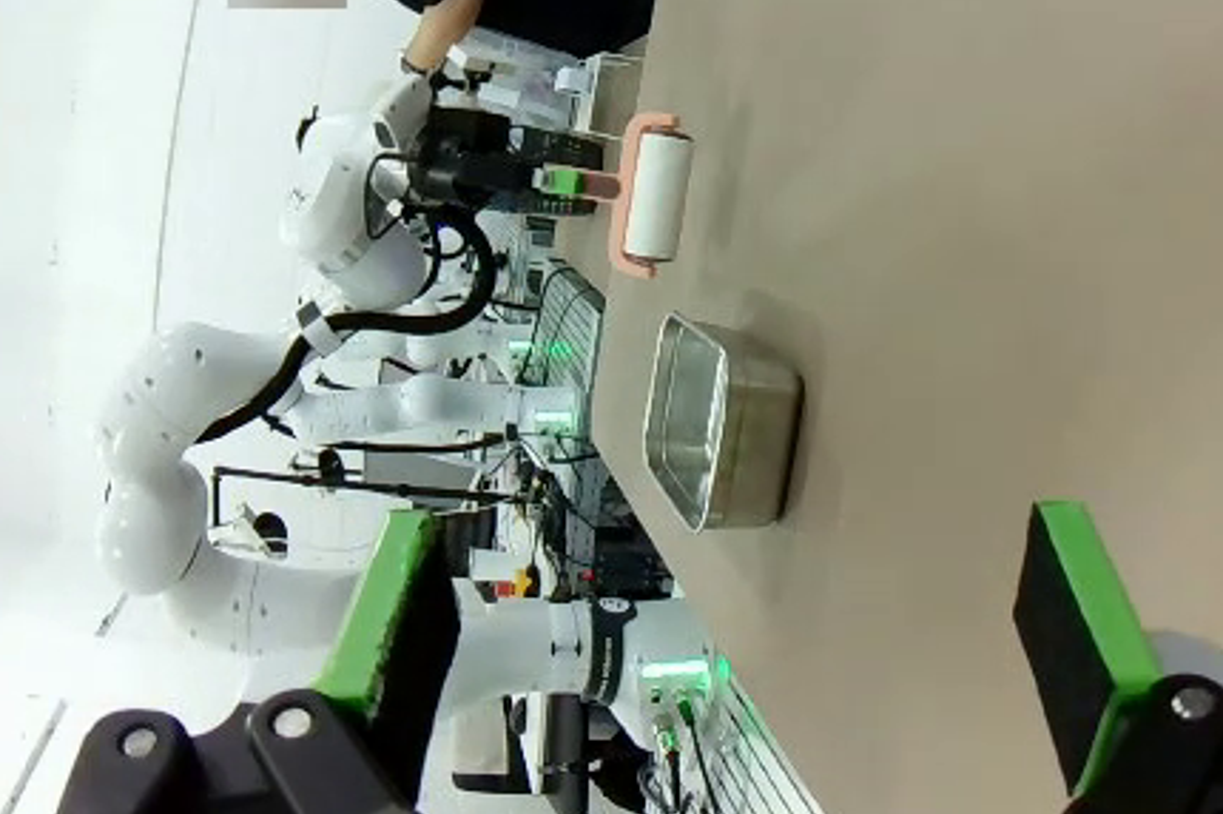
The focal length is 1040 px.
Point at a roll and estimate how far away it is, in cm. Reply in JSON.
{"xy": [661, 169], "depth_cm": 83.6}
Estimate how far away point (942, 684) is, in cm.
45.4
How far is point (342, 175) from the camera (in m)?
0.924
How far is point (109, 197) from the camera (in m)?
3.926
